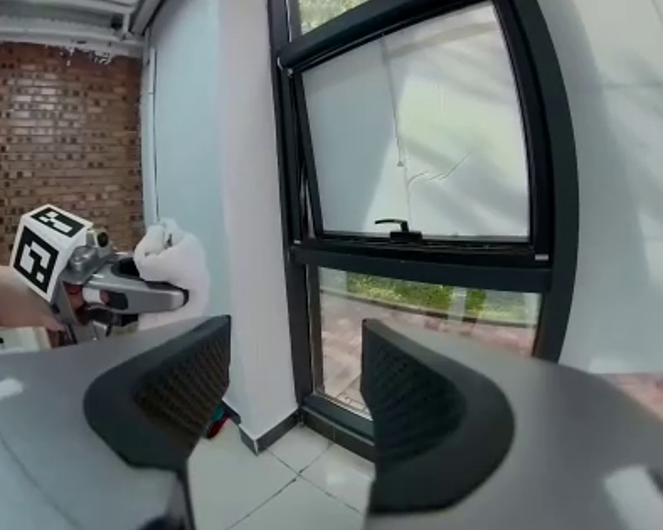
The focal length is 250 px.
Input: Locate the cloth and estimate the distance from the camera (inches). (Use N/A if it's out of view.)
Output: (170,261), 8.4 inches
